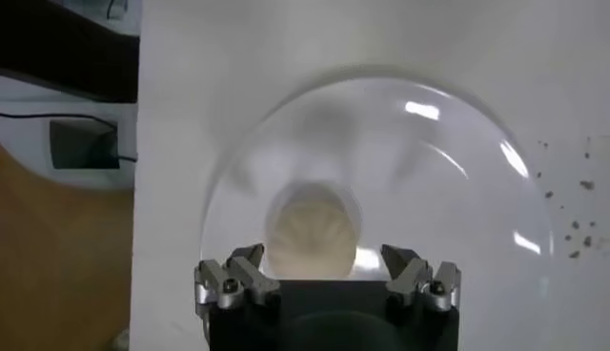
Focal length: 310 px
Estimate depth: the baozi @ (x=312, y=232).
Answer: 26.6 centimeters
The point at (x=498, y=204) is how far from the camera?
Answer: 29.4 centimeters
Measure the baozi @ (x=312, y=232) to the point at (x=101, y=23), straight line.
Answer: 89.3 centimeters
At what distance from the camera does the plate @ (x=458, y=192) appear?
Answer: 29.6 centimeters
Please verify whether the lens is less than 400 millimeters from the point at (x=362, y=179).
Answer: yes
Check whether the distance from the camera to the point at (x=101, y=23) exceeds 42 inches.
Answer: no
